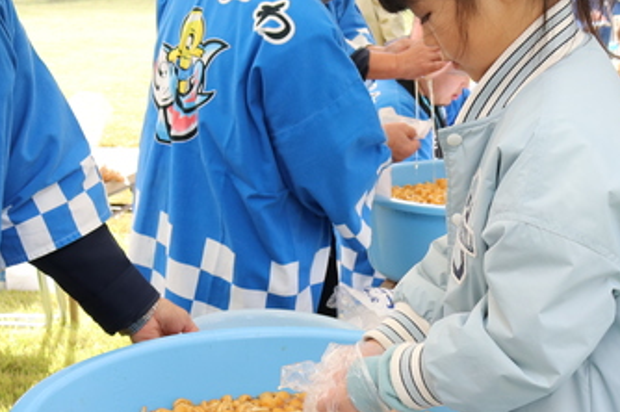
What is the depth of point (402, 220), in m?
2.779
